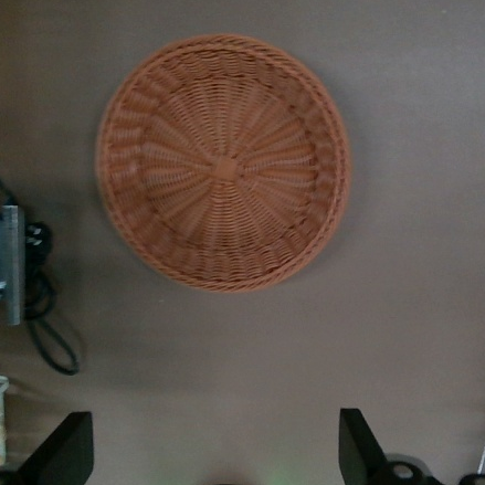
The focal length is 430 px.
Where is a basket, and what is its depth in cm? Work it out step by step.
Position in the image: (223, 155)
Endpoints: (223, 35), (223, 291)
Apparent size = 291 − 35 = 256 px
True size ≈ 29.4 cm
Distance = focal length × true size / apparent size = 430 × 29.4 / 256 = 49.4 cm
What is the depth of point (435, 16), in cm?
49.0
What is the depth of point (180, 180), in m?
0.54
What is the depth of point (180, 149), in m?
0.53
